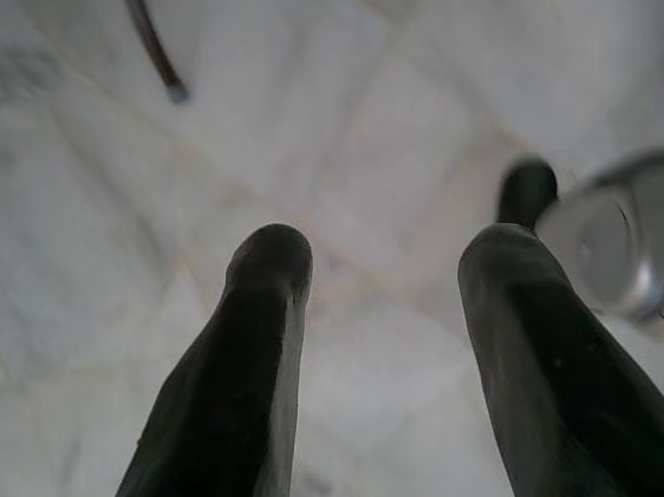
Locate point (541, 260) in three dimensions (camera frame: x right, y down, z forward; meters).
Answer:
(0.037, 0.002, 0.083)

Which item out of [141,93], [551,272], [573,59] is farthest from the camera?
[141,93]

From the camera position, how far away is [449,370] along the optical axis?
1.917 ft

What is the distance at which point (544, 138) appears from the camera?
0.515 m

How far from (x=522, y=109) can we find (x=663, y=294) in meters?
0.349

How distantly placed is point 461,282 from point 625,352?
4.1 cm

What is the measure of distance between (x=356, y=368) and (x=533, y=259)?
55.7cm

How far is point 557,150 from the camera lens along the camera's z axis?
20.24 inches

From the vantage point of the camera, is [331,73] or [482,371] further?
[331,73]

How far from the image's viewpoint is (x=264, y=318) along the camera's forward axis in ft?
0.230

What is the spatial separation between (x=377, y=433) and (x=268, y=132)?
411 mm

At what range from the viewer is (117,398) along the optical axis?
0.708 metres

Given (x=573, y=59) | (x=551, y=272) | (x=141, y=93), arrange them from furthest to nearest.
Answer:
(x=141, y=93) → (x=573, y=59) → (x=551, y=272)

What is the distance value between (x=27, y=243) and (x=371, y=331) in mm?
538

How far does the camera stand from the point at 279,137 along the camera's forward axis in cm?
58.0

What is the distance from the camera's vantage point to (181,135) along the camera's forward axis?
1.988ft

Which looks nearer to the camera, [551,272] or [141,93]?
[551,272]

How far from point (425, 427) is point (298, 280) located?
1.898 ft

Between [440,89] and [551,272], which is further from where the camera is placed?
[440,89]

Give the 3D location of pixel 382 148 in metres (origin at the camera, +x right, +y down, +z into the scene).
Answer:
(0.059, -0.118, 0.556)

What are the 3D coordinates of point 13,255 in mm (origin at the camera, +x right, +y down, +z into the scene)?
(-490, 11, 742)

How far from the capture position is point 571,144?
51.0cm

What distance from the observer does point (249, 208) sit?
60.4cm
